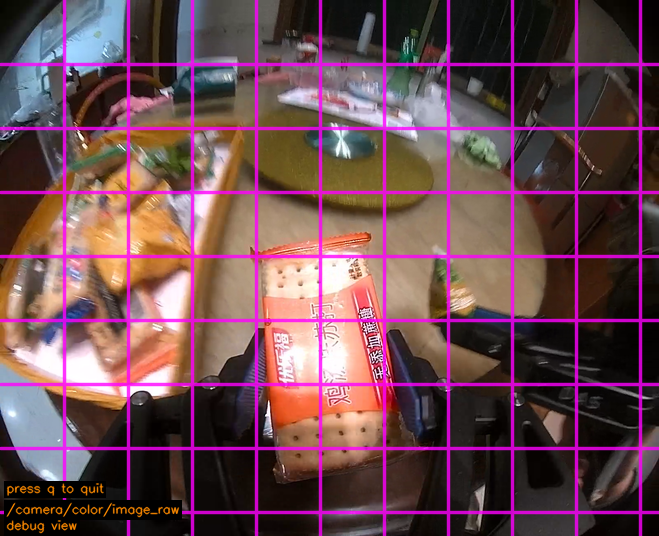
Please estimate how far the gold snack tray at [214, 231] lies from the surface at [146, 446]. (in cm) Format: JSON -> {"answer_cm": 15.7}
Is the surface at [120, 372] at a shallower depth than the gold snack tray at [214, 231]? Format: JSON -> {"answer": true}
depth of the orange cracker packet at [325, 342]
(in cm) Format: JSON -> {"answer_cm": 10.9}
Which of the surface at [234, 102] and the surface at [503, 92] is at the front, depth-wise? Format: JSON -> {"answer": "surface at [234, 102]"}
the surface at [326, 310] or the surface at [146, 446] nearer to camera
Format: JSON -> {"answer": "surface at [146, 446]"}
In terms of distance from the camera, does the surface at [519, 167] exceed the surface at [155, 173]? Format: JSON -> {"answer": true}
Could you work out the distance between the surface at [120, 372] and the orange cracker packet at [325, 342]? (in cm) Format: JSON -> {"answer_cm": 13.2}
